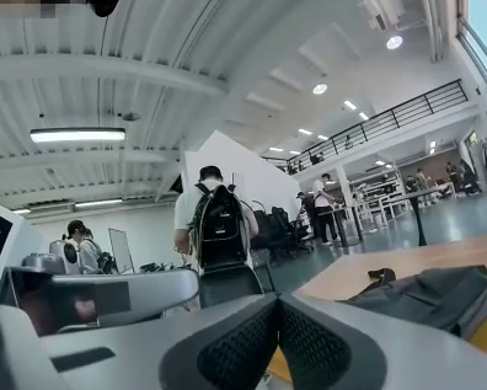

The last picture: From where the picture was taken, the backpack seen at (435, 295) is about 1.0 feet away.
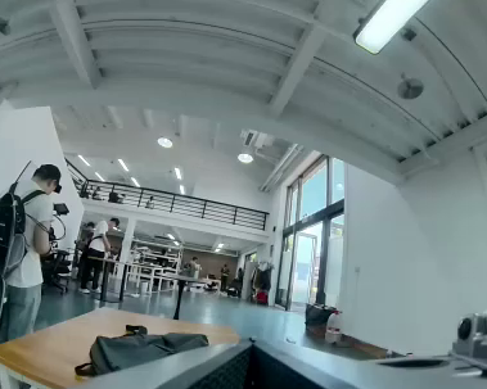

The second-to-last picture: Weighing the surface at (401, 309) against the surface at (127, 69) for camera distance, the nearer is the surface at (401, 309).
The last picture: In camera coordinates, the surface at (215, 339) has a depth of 3.1 feet.
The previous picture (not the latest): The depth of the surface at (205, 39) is 5.1 feet.
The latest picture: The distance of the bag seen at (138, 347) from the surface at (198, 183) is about 21.7 feet.
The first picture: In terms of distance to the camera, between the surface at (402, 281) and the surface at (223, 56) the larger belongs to the surface at (223, 56).
